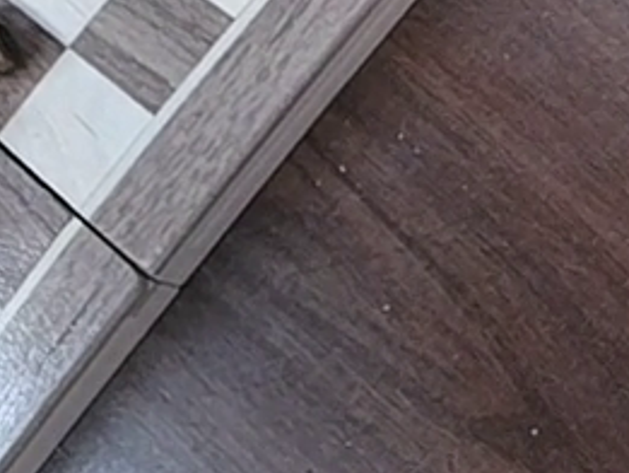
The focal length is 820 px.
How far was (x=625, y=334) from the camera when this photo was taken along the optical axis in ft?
0.625

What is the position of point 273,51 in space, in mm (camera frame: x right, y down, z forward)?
(-9, -42, 185)

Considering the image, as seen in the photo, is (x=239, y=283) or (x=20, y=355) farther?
(x=239, y=283)

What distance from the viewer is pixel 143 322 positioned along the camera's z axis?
196 mm

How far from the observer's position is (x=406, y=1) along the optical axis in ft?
0.658

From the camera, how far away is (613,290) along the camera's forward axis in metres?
0.192

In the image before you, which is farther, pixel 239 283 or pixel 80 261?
pixel 239 283

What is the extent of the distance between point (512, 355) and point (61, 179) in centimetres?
11.6

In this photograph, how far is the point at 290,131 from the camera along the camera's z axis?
19.4 cm

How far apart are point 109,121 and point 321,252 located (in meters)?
0.061

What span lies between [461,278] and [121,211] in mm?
83

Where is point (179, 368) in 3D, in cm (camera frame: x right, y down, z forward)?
(-3.4, 3.3, 20.4)

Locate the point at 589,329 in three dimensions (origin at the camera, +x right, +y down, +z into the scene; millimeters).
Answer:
(67, 22, 192)

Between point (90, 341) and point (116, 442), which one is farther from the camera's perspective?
point (116, 442)

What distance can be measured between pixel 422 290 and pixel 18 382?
0.328 feet

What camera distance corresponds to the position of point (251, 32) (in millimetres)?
186

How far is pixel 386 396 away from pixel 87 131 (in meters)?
0.096

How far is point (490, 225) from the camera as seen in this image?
19.9 cm

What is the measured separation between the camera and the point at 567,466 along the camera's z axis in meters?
0.188

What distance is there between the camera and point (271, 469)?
19.8 centimetres

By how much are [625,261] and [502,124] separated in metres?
0.046
